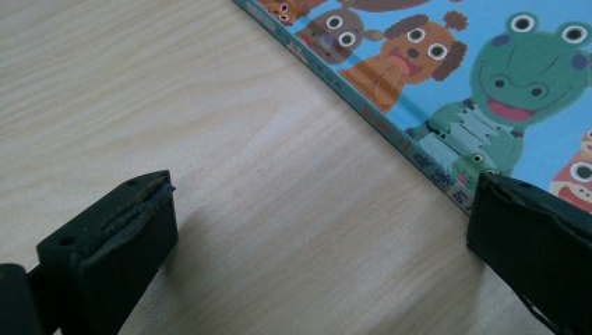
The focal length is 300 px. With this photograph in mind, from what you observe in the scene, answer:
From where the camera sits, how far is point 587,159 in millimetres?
92

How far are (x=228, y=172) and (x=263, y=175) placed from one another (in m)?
0.01

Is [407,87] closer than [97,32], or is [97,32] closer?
[407,87]

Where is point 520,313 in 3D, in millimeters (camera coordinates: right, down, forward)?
(65, 42, 87)

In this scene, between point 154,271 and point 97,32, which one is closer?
point 154,271

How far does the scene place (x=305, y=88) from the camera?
0.413ft

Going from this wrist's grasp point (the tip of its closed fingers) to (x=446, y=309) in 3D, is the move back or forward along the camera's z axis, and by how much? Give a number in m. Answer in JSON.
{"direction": "back", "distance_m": 0.024}

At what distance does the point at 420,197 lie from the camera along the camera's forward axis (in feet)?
0.34

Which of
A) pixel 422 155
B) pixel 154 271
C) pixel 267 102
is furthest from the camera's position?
pixel 267 102

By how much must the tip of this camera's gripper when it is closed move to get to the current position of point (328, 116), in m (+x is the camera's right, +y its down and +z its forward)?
(0.003, -0.028, 0.006)

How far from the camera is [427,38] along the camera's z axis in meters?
0.11

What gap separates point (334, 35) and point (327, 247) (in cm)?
9.0

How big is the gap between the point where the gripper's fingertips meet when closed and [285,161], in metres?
0.02

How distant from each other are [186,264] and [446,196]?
0.290ft

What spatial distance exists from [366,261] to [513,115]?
6.8 cm

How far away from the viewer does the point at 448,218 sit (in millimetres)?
102

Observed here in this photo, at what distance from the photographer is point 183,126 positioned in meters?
0.12

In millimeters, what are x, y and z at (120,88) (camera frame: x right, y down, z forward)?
(-74, -33, 127)

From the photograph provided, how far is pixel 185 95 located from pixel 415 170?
0.10m

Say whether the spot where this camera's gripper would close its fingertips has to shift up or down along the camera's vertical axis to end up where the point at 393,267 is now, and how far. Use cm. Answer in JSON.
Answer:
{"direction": "down", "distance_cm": 2.4}

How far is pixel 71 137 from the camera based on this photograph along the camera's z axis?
0.383 ft

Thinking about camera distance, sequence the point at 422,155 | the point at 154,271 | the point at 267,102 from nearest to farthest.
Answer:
the point at 154,271, the point at 422,155, the point at 267,102

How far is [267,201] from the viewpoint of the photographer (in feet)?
0.35

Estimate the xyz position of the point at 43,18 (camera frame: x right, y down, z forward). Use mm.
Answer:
(-122, -72, 145)

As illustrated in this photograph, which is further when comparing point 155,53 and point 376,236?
point 155,53

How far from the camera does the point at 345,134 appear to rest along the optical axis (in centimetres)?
11.6

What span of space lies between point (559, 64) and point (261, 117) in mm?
106
